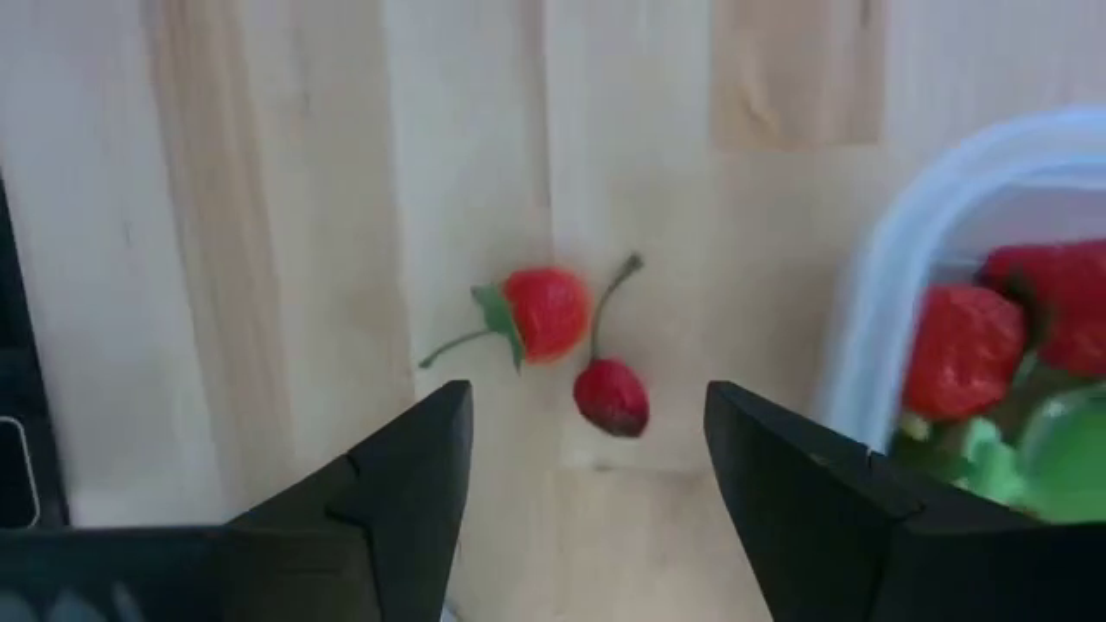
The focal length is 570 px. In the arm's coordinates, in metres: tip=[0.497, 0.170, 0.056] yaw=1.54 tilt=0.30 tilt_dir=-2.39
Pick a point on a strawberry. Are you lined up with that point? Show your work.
Strawberry: at (545, 311)
Going straight down, the gripper lands at: (629, 347)
Offset right in the image ~ -0.021 m
Offset up in the image ~ 0.012 m
Image right, in the arm's axes = (cos(yaw), sin(yaw)) = (cos(1.54), sin(1.54)) = (0.031, 1.000)
Image up, in the arm's axes = (-sin(yaw), cos(yaw)) = (-1.000, 0.031)
Move = offset right * image right + offset up * image up = -0.021 * (0.031, 1.000) + 0.012 * (-1.000, 0.031) = (-0.013, -0.021) m
New position = tip + move = (0.497, 0.170) + (-0.013, -0.021) = (0.484, 0.149) m
Distance to move = sqrt((-0.013)**2 + (-0.021)**2) = 0.025 m
Lined up (within 0.02 m)? 0.025 >= 0.02, so no
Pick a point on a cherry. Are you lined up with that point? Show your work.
Cherry: at (609, 398)
Going straight down, the gripper lands at: (629, 347)
Offset right in the image ~ -0.005 m
Offset up in the image ~ -0.012 m
Image right, in the arm's axes = (cos(yaw), sin(yaw)) = (cos(1.54), sin(1.54)) = (0.031, 1.000)
Image up, in the arm's axes = (-sin(yaw), cos(yaw)) = (-1.000, 0.031)
Move = offset right * image right + offset up * image up = -0.005 * (0.031, 1.000) + (-0.012) * (-1.000, 0.031) = (0.012, -0.005) m
New position = tip + move = (0.497, 0.170) + (0.012, -0.005) = (0.509, 0.165) m
Distance to move = sqrt(0.012**2 + (-0.005)**2) = 0.013 m
Lined up (within 0.02 m)? 0.013 < 0.02, so yes
